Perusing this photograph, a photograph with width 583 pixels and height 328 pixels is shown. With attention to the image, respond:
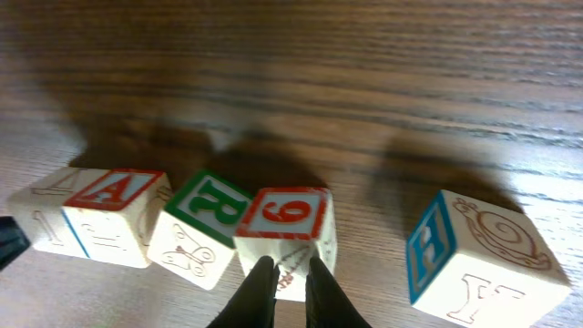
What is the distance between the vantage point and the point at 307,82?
0.10 m

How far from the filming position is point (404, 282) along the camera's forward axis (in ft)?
0.43

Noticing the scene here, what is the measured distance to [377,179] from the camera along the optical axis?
0.11m

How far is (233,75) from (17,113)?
11.7 cm

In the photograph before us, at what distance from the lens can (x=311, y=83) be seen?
0.10m

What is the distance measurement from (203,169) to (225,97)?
3.4cm

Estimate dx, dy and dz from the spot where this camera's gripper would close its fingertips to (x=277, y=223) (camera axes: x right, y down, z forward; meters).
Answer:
(-0.004, -0.015, 0.001)

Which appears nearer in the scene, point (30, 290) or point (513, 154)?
point (513, 154)

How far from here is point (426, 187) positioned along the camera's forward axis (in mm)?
106

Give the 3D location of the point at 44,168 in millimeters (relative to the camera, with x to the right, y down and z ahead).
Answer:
(-130, 3, 156)

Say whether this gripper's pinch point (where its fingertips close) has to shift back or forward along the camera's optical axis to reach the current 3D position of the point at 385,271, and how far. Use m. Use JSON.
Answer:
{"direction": "forward", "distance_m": 0.035}

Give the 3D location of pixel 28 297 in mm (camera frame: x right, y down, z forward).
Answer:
(-216, 112, 243)

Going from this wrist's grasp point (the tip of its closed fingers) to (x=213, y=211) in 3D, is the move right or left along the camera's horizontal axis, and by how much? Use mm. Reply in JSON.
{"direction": "left", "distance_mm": 28}

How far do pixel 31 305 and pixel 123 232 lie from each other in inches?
8.98

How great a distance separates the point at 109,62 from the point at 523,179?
15.4cm

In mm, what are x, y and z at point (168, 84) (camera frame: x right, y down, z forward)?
(-46, -30, 112)

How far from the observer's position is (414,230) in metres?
0.11

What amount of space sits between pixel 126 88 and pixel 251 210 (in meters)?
0.07

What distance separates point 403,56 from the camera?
87 millimetres

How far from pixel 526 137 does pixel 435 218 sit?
3.6 cm

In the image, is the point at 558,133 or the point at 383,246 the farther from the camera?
the point at 383,246

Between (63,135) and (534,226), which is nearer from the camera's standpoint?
(534,226)

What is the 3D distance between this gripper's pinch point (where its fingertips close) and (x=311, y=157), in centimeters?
4.2

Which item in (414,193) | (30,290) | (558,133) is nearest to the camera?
(558,133)

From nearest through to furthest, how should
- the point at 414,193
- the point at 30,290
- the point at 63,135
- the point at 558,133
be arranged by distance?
the point at 558,133
the point at 414,193
the point at 63,135
the point at 30,290

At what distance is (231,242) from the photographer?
0.343 feet

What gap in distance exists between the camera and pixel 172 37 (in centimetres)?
10.3
